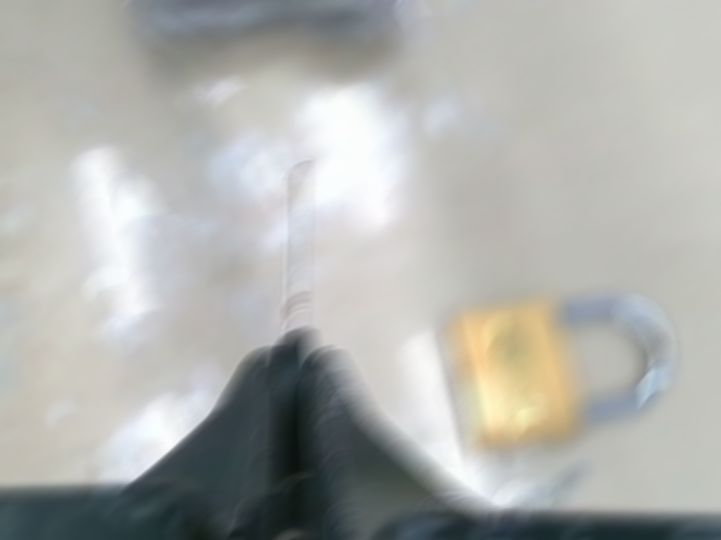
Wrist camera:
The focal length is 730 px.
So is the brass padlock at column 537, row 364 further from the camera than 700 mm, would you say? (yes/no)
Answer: no
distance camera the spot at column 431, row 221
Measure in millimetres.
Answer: 382 mm
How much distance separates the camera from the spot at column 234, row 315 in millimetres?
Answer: 372 mm
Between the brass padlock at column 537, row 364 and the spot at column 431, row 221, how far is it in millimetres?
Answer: 91 mm
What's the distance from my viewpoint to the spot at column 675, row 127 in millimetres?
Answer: 391 mm
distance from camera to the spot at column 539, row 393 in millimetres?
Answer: 347 mm
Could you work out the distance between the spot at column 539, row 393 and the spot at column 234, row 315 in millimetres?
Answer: 156 mm
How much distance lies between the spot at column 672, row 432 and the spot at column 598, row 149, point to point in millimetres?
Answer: 147 mm
